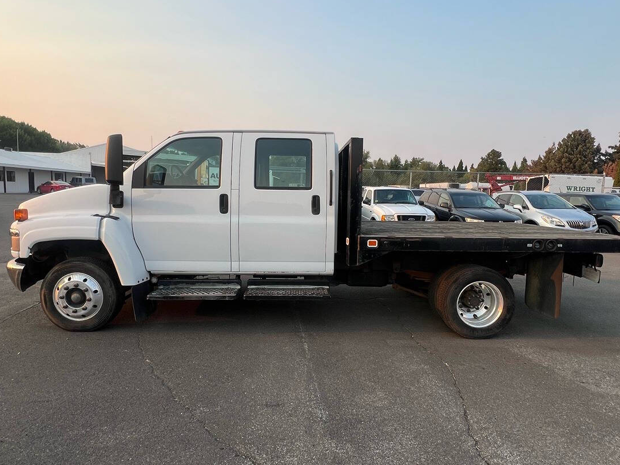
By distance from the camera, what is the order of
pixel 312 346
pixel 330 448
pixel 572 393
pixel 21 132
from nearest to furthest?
pixel 330 448
pixel 572 393
pixel 312 346
pixel 21 132

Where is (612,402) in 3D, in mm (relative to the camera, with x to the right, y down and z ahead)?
(2504, 1402, 3392)

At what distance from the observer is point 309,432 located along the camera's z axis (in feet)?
9.65

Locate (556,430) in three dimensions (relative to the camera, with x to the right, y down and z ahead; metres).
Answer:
(1.80, 1.44, 3.00)

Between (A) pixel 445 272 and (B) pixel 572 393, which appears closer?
(B) pixel 572 393

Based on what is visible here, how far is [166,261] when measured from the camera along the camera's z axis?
15.4ft

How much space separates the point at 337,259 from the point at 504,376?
7.03 ft

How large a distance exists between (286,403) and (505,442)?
5.28ft

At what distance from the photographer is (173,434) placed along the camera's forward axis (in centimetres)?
289

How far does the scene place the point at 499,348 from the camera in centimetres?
452

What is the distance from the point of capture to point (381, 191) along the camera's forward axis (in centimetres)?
1403

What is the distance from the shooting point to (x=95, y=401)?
3.28m

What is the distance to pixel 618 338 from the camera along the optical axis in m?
4.89

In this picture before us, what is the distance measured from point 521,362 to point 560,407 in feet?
2.76

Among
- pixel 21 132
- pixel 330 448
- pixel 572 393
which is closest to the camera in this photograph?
pixel 330 448

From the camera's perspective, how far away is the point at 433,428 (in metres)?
3.00

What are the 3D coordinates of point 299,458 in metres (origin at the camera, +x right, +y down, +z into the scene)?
(-0.07, 1.45, 2.66)

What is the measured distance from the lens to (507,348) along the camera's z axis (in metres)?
4.52

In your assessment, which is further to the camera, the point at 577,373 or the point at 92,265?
the point at 92,265

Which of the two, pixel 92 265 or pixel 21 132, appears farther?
pixel 21 132

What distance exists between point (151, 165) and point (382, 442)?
145 inches

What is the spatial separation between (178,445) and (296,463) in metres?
0.81

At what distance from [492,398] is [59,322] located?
453 centimetres
